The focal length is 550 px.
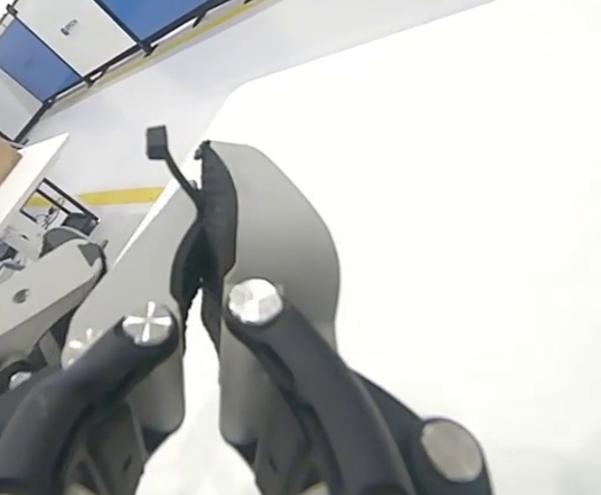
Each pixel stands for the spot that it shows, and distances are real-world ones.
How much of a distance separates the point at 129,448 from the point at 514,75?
391mm

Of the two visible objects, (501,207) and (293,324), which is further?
(501,207)

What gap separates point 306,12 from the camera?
7.679 ft

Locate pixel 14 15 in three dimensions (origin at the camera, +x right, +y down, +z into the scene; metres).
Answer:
(-2.342, -1.936, 3.762)

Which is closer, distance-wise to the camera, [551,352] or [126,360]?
[126,360]

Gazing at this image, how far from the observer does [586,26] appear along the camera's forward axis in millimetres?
376

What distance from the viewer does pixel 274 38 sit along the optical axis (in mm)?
2412

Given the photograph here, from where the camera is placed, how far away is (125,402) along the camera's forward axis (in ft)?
0.263

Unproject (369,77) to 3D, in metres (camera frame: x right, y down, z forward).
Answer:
(0.067, -0.170, 0.509)

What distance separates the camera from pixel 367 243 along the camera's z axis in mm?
386

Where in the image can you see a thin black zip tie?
(170, 166)

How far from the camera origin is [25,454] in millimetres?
64

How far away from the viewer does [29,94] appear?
432.7 cm

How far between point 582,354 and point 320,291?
0.207 metres

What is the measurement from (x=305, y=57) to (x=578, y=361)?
2.052 m

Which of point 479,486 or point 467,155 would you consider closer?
point 479,486

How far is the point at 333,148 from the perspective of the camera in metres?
0.479

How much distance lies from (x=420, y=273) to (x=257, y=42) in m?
2.408
